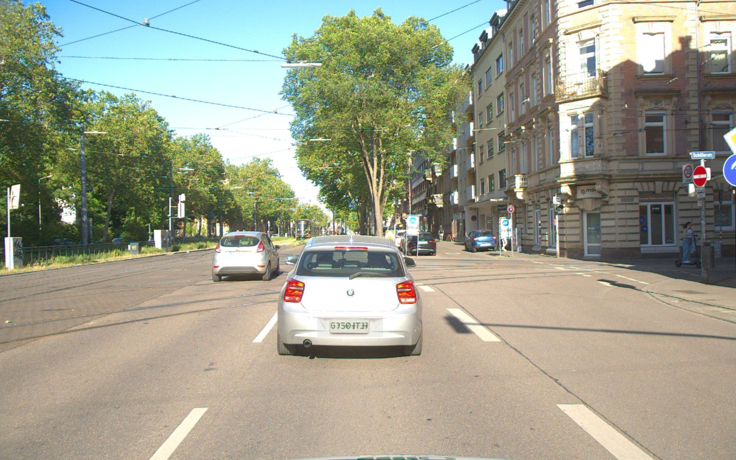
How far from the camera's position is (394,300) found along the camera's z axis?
6.72m

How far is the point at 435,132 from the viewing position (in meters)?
51.7

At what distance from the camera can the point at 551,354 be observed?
7680mm

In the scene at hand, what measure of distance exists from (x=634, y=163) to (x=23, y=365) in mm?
29503

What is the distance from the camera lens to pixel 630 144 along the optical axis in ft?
101

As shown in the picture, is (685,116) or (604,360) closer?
(604,360)

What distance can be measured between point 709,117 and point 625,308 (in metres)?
23.1

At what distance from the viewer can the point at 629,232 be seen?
101 ft

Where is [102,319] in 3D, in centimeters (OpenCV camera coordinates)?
(-467, 153, 1063)

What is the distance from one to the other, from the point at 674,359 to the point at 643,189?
25520 mm

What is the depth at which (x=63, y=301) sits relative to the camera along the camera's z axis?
13.7 metres

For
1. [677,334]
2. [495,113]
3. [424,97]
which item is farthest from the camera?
[495,113]

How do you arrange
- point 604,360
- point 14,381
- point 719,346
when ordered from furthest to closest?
point 719,346 → point 604,360 → point 14,381

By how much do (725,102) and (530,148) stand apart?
37.4ft

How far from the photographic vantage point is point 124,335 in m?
8.87

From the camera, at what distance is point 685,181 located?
19.2 m

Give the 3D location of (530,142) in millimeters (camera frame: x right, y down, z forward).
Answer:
(9965, -5122, 39505)

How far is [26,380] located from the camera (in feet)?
20.7

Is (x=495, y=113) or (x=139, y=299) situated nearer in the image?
(x=139, y=299)

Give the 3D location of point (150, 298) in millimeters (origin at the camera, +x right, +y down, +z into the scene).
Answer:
(-5020, 1550, 13863)

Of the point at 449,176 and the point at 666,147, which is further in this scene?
the point at 449,176

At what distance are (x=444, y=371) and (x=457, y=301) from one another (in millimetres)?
6309

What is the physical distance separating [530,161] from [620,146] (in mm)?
9127
